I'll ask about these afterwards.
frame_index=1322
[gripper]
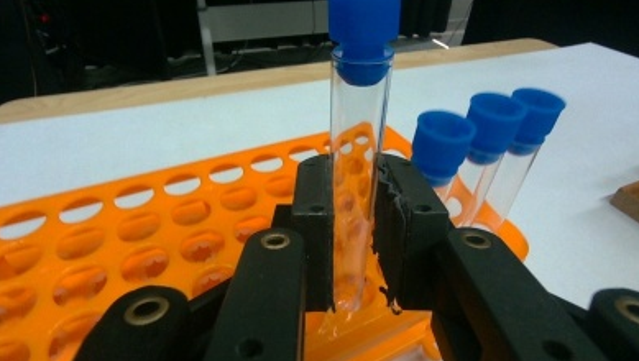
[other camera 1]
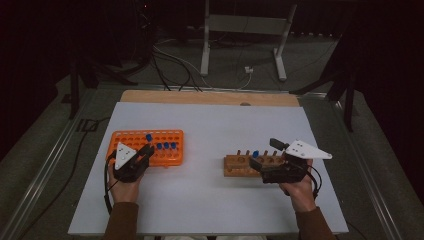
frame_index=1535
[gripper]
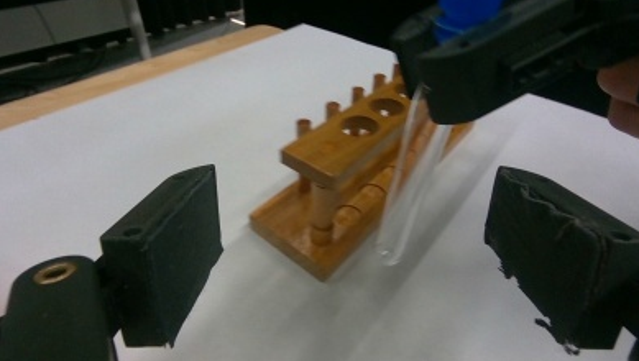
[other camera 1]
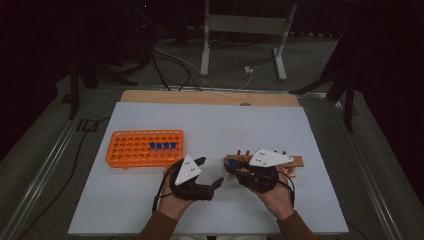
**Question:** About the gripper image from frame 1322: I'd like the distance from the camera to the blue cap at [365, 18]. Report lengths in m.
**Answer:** 0.06 meters

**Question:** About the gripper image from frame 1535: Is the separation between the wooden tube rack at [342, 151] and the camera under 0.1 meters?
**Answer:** Nope

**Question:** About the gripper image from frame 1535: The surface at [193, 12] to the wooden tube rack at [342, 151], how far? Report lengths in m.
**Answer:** 2.43 meters

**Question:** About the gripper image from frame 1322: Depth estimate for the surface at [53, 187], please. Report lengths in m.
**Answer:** 0.24 meters

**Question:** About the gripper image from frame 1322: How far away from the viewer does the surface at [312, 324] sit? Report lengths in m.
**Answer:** 0.11 meters

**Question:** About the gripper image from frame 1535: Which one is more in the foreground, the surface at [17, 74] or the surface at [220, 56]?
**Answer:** The surface at [220, 56]

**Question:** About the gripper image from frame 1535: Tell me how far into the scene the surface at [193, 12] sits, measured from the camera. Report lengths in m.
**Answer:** 2.22 meters

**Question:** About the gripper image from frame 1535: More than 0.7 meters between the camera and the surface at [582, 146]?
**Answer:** Nope

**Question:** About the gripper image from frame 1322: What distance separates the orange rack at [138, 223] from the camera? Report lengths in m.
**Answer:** 0.16 meters

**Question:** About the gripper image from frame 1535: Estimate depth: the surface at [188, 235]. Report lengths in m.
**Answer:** 0.08 meters

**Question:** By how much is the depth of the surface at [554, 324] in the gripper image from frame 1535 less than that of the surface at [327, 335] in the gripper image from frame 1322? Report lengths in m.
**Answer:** 0.04 meters

